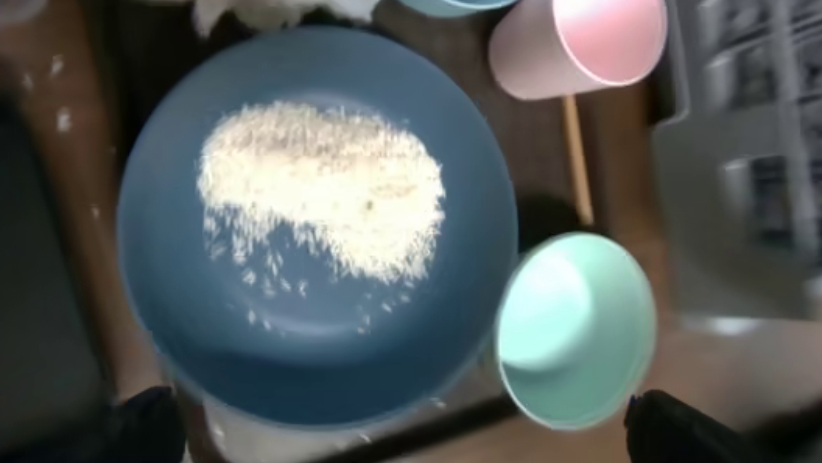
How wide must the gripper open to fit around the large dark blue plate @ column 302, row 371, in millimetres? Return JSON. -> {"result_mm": 200}
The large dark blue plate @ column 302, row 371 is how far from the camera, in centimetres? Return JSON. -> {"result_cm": 27.7}
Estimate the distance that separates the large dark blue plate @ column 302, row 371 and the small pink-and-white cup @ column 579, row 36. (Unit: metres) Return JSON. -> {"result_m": 0.253}
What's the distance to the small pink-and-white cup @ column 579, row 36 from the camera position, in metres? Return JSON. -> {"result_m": 0.301}
